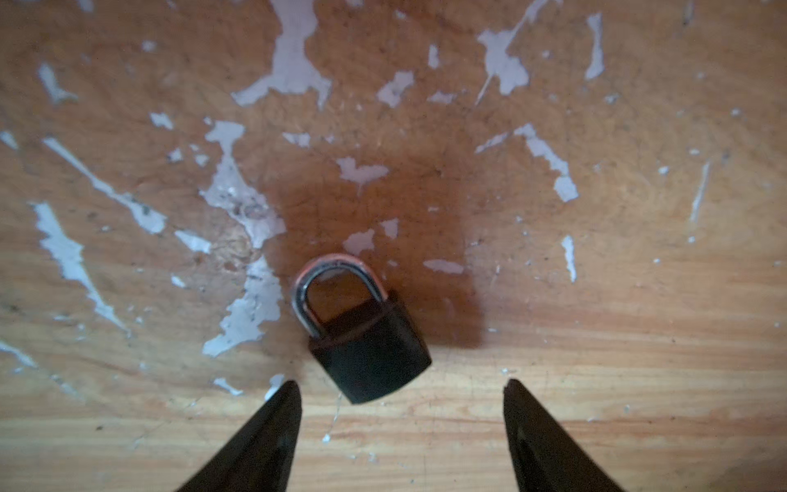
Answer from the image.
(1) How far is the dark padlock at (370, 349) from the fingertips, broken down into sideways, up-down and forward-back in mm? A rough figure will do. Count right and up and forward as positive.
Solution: [-8, 20, 1]
